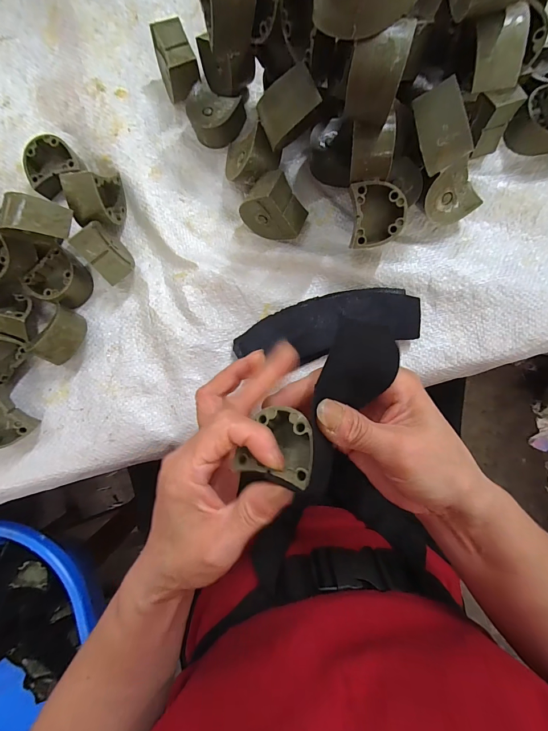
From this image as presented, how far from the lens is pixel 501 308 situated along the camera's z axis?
0.273m

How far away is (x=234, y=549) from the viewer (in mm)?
169

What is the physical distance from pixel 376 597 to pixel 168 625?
15.3cm

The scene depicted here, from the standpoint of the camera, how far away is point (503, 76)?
200 mm

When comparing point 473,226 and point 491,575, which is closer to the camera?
point 491,575

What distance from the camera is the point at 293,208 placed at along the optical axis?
27.2 centimetres

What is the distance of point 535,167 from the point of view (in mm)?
281

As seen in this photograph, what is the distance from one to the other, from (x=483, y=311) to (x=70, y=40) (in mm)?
446

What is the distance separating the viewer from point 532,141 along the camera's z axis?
28.8 cm

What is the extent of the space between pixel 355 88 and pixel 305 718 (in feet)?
1.110

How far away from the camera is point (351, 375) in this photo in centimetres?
18.9

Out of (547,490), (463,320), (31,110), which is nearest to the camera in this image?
(463,320)

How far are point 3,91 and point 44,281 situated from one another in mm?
202

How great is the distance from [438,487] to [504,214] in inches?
9.65

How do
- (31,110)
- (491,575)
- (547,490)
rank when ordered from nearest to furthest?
(491,575), (31,110), (547,490)

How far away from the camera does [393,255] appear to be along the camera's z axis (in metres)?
0.282

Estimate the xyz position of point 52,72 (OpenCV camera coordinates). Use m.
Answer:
(-0.210, -0.277, 0.313)

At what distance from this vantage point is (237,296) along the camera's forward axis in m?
0.285

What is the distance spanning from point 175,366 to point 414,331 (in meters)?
0.204

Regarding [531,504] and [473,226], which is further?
[531,504]

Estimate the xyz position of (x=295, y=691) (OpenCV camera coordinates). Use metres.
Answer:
(0.012, 0.182, 0.185)

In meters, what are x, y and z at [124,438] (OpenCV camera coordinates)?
(-0.128, 0.063, 0.283)
